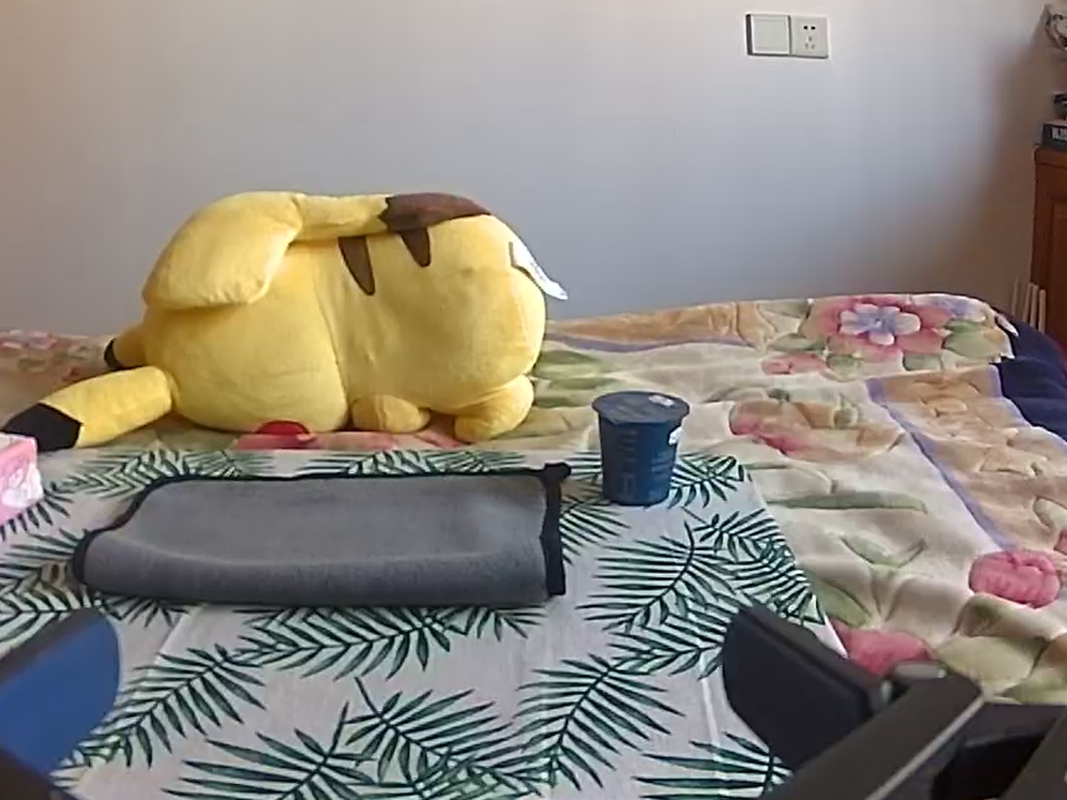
The floral bedspread at pixel (946, 529) sits fifty-eight centimetres from the camera.
The span of the blue cup at pixel (637, 423) from edge to edge is five centimetres.
From one end to the other, the blue cup at pixel (637, 423) is roughly eight centimetres.
The estimated depth of the blue cup at pixel (637, 423) from the camera is sixty centimetres.
